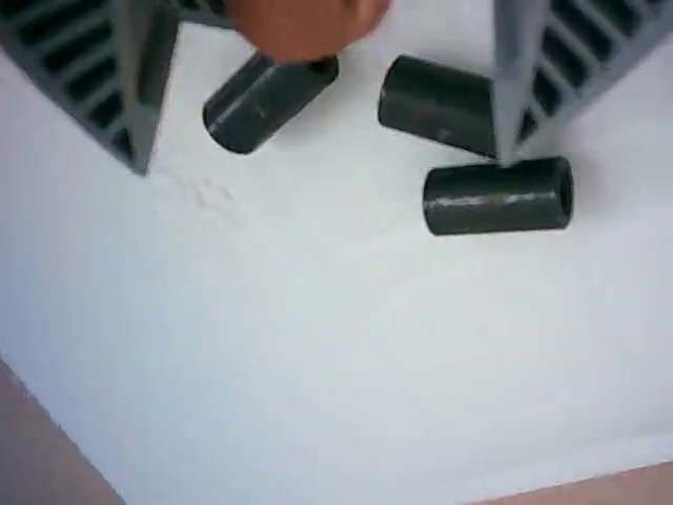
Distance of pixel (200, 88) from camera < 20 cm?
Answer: no
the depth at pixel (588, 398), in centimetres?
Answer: It's about 26.4 cm away.
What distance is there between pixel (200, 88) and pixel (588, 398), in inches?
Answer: Straight line: 10.9 in.
